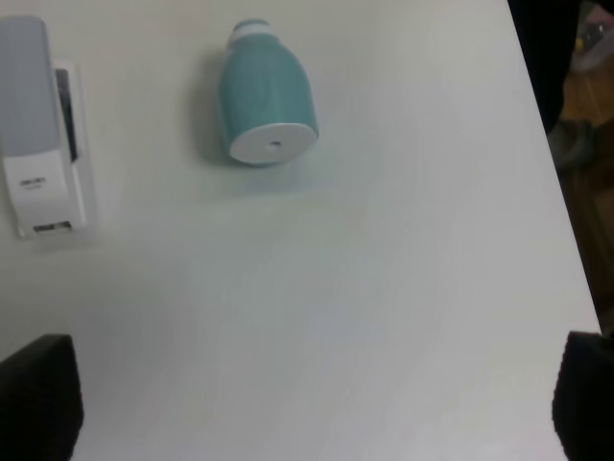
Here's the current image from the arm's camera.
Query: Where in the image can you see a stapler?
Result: column 38, row 126
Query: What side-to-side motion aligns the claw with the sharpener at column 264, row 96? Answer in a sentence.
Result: The left-right offset of the sharpener at column 264, row 96 with respect to the end effector is 2.8 centimetres left.
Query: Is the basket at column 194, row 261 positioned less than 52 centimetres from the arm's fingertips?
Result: This photo doesn't show any basket.
